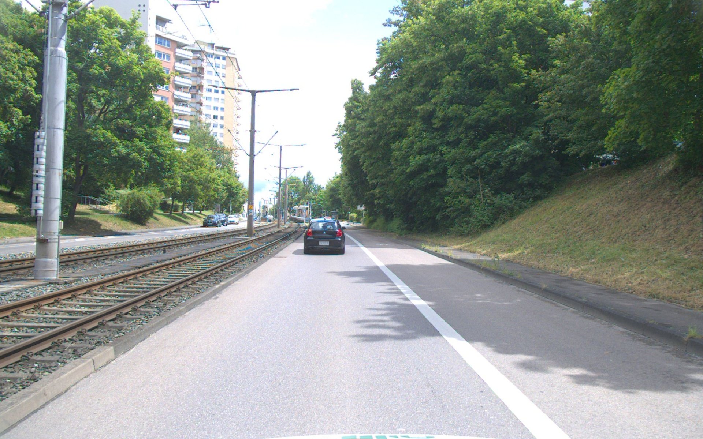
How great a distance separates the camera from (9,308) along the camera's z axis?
27.9 ft

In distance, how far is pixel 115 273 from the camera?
14.5 metres

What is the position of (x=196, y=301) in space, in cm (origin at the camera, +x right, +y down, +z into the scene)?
(-268, 137, 987)

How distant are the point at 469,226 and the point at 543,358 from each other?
26.0 metres

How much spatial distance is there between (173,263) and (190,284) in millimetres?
4855

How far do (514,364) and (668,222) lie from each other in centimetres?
1175

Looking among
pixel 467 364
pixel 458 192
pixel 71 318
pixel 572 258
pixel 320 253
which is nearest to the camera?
pixel 467 364

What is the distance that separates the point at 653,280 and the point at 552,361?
6516mm

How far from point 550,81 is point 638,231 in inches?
574

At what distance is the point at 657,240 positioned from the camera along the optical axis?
15.0 m

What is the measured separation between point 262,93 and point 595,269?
3251 cm

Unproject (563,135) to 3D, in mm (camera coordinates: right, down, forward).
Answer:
(9891, -3696, 28322)

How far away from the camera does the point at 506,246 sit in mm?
23354

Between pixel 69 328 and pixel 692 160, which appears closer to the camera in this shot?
pixel 69 328

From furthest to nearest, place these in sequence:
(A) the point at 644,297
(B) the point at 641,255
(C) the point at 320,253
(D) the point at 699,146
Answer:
(C) the point at 320,253 → (D) the point at 699,146 → (B) the point at 641,255 → (A) the point at 644,297

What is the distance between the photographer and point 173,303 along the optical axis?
34.5 ft

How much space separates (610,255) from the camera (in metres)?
15.4

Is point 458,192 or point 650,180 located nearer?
point 650,180

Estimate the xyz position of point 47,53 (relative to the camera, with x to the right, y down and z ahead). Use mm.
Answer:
(-6242, -3121, 11896)

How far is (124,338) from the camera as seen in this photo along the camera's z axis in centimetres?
683

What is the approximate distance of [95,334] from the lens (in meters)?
7.59

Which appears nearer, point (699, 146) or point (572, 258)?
point (572, 258)

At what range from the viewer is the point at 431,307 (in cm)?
1033
